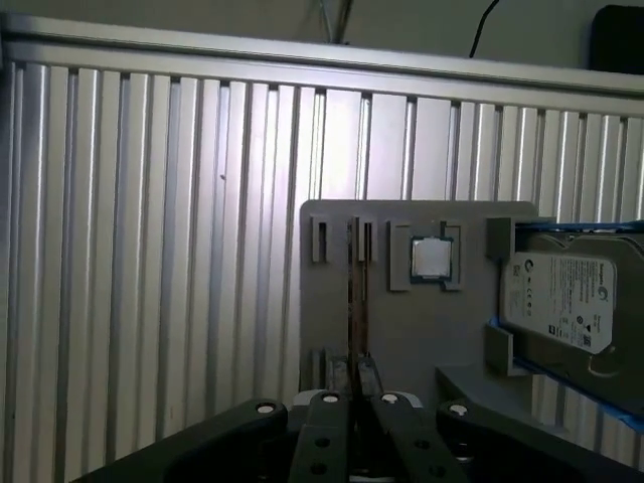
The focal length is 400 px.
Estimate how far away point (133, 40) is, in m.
0.311
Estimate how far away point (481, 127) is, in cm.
34.5
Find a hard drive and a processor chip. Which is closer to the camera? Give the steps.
Hard drive: pixel (564, 292), depth ~ 26.5 cm
Processor chip: pixel (432, 258), depth ~ 32.5 cm
Compare the depths: 26.5 < 32.5
Answer: hard drive
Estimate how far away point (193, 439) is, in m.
0.088
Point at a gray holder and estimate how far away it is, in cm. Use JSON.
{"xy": [403, 337], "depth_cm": 33.7}
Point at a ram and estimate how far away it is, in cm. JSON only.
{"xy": [354, 292], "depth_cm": 33.1}
